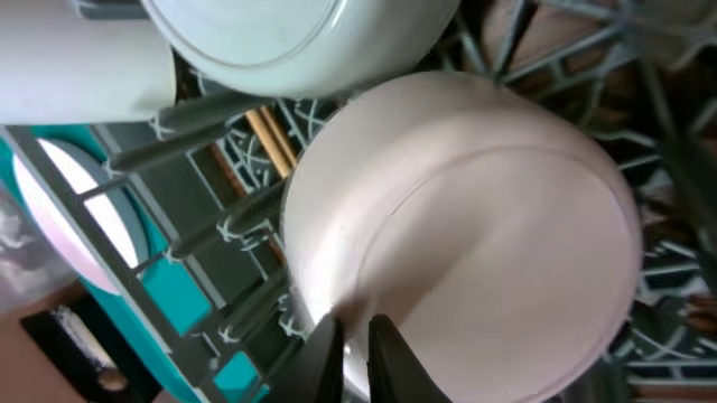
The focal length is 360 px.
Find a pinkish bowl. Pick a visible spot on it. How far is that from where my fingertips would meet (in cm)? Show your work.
Where the fingertips would meet: at (354, 333), depth ≈ 9.5 cm
Pinkish bowl: at (482, 224), depth ≈ 8.9 cm
Ahead = object depth - fingertip depth = 8.9 - 9.5 = -0.6 cm
Right of the fingertips ≈ 3.1 cm
Down from the fingertips ≈ -2.9 cm
Straight-line distance = sqrt(ahead^2 + right^2 + down^2) = sqrt((-0.6)^2 + 3.1^2 + (-2.9)^2) = 4.3 cm
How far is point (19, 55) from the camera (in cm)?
14.9
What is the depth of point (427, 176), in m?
0.084
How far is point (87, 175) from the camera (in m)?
0.317
